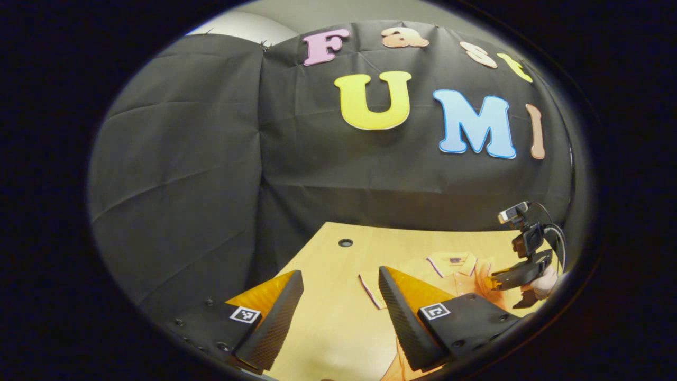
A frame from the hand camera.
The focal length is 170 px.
estimated depth of the spot at column 479, row 235:
54 centimeters
the spot at column 275, row 282 vs the spot at column 272, row 297 nearer:
The spot at column 272, row 297
depth at the spot at column 312, row 296:
41 centimeters
further back: the spot at column 249, row 268 or the spot at column 447, row 113:
The spot at column 249, row 268
depth at the spot at column 230, row 266:
71 centimeters
